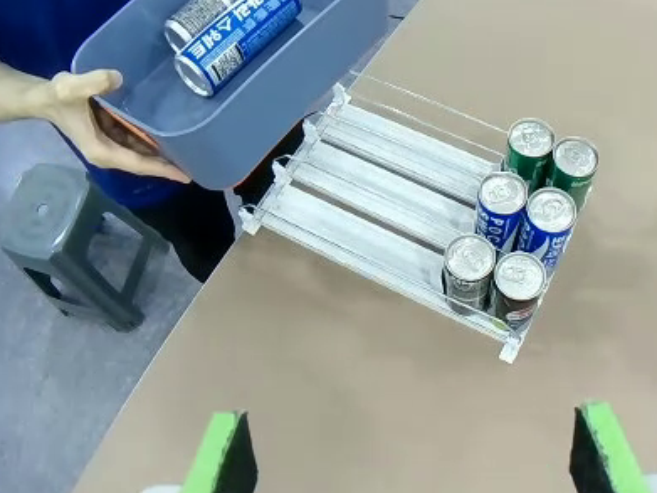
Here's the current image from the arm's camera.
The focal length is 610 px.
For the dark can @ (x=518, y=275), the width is 4.7 centimetres.
